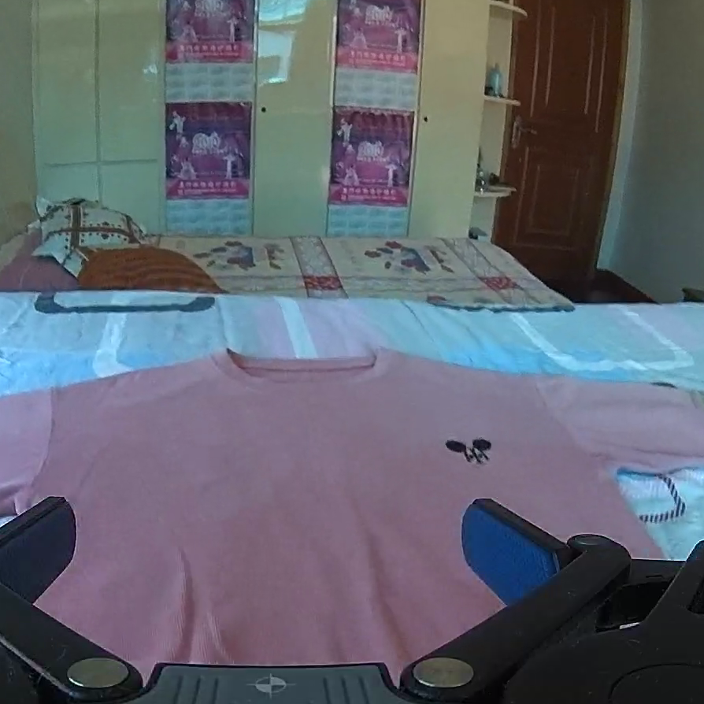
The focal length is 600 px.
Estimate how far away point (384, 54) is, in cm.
231.6
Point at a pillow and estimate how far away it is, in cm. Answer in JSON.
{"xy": [146, 266], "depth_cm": 152.8}
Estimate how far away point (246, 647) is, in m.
0.321
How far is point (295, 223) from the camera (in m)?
2.624
